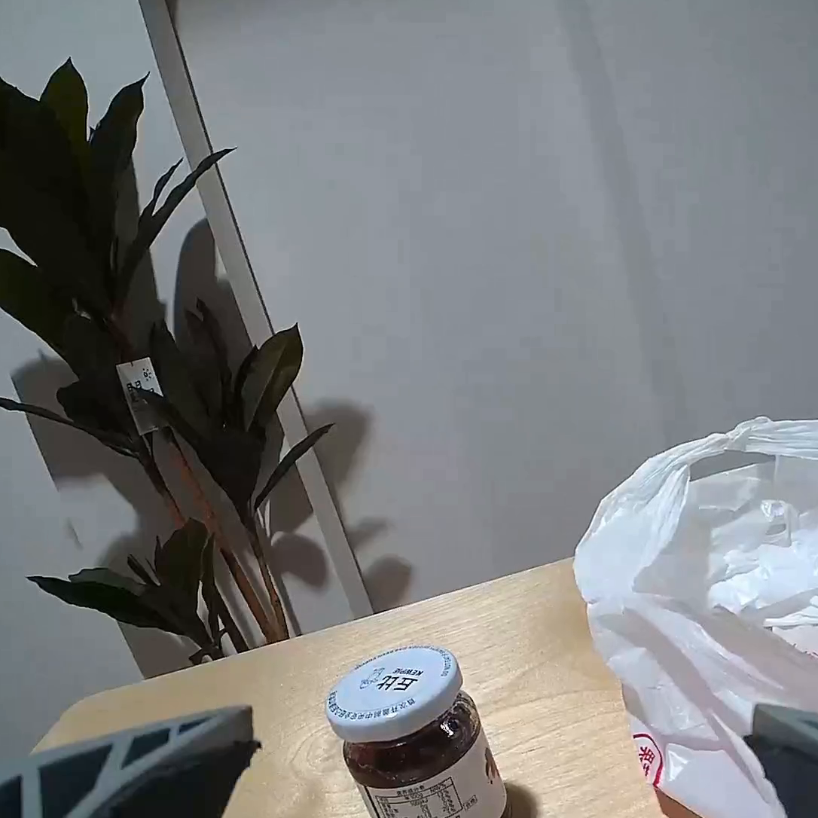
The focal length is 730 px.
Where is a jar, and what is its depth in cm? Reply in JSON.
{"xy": [406, 721], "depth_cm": 27.0}
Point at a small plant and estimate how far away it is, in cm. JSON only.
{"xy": [24, 166], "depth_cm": 100.2}
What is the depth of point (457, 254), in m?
1.581
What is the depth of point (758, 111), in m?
1.371
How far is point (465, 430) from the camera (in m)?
1.686
